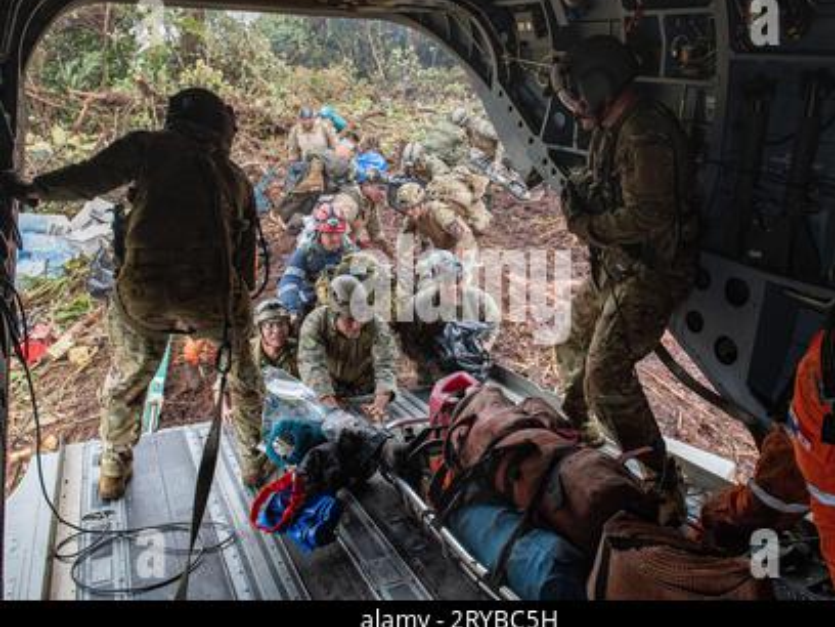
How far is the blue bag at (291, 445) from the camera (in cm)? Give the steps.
Opposite edges: (263, 439), (326, 439)
Real size: about 29.8 cm
Apparent size = 326 - 263 = 63 px
Focal length: about 720 px
Depth = focal length * real size / apparent size = 720 * 29.8 / 63 = 340.6 cm
